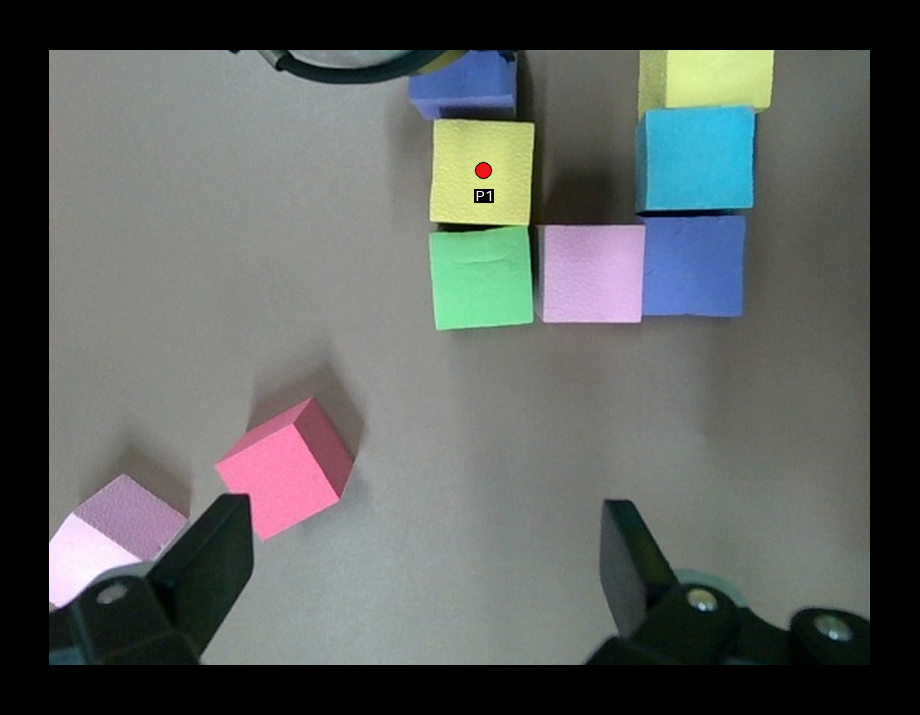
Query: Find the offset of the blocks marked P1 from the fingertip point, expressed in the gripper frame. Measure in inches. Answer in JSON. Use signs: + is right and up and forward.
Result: {"right_in": 0.8, "up_in": 4.9, "forward_in": 7.8}
